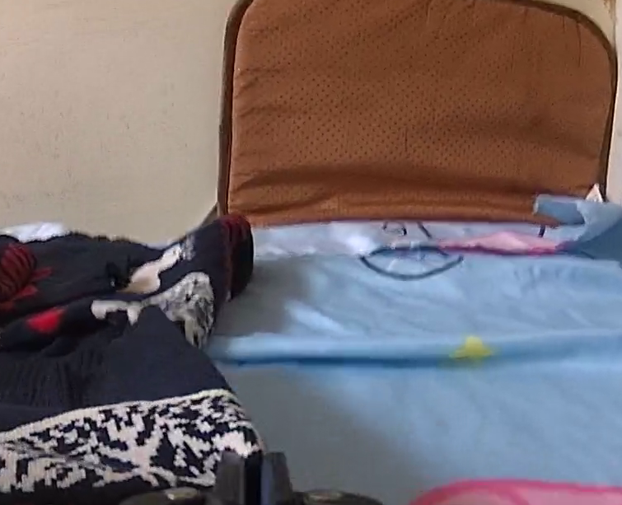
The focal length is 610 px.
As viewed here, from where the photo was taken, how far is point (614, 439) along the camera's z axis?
23.5 centimetres

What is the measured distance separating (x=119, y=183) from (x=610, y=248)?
0.436m

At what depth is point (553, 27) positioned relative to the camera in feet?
1.664

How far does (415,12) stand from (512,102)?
116 millimetres

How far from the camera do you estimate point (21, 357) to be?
270 mm

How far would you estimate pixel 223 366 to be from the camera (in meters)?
0.290

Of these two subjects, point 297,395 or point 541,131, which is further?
point 541,131

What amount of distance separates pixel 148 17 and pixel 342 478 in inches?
16.94

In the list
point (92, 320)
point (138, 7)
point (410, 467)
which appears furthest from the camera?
point (138, 7)

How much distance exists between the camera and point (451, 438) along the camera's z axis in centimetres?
24.0

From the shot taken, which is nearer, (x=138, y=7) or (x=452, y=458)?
(x=452, y=458)

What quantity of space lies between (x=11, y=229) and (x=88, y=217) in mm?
75

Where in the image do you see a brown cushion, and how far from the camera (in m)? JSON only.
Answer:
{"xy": [418, 99], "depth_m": 0.512}

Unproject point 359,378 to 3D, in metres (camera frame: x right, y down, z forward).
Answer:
(0.023, 0.059, 0.283)

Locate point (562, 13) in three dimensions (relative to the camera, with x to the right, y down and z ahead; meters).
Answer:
(0.235, -0.225, 0.506)

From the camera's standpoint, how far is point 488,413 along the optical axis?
25.8 cm

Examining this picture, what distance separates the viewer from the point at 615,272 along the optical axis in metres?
0.413

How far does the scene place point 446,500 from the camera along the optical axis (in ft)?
0.664
